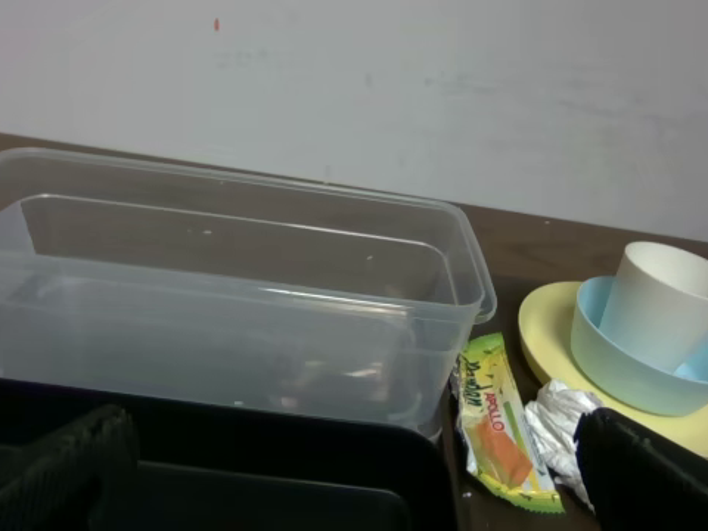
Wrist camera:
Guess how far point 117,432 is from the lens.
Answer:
3.3 inches.
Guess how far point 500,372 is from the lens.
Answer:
13.2 inches.
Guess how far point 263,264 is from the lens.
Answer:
15.0 inches.
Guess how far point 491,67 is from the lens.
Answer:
21.1 inches.
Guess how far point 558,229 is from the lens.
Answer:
23.1 inches.
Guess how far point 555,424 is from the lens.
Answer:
11.3 inches.
